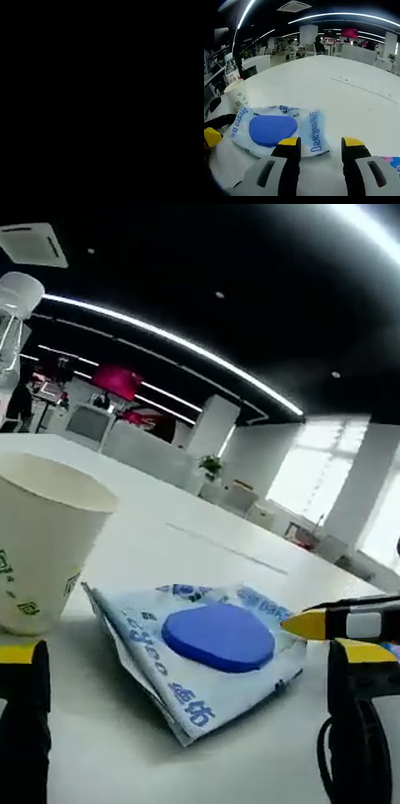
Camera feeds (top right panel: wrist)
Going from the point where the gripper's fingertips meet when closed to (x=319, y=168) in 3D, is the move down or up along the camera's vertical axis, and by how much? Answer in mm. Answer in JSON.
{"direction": "down", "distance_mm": 48}

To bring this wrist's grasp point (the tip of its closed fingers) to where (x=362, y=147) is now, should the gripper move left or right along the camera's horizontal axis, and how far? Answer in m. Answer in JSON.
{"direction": "right", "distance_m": 0.024}

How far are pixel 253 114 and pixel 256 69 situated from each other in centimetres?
185.0

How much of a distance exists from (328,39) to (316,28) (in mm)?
1687

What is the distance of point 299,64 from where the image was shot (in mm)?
570

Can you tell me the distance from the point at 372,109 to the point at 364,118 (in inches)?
1.91

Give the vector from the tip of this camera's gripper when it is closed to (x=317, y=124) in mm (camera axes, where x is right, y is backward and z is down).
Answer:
(-11, -20, -13)

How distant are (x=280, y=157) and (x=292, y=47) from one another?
3756mm

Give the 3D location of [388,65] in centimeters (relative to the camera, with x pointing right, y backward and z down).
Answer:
(282.4, -164.3, -115.9)

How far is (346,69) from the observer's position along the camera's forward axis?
17.23 inches

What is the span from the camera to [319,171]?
0.304 ft

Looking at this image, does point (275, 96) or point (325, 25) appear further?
point (325, 25)

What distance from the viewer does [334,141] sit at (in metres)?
0.131

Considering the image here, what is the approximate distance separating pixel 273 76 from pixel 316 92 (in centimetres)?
26.6

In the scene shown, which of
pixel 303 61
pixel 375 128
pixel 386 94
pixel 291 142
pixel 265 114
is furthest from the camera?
pixel 303 61

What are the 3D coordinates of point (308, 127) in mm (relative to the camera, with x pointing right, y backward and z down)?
(11, -148, 52)

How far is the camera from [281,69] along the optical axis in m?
0.523

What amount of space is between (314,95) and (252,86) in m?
0.298

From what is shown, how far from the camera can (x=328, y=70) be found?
432 mm

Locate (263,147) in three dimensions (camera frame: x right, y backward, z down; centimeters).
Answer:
(-6.9, -11.8, 8.0)

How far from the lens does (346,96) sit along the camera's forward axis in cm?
23.2

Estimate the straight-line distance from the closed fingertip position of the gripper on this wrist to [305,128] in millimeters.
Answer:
41

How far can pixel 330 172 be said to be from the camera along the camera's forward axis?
3.42 inches

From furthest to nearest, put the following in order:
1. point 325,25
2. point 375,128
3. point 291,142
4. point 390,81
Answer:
point 325,25 → point 390,81 → point 375,128 → point 291,142

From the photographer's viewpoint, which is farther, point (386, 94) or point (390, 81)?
point (390, 81)

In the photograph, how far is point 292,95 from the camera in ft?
0.855

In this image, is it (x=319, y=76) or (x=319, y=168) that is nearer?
(x=319, y=168)
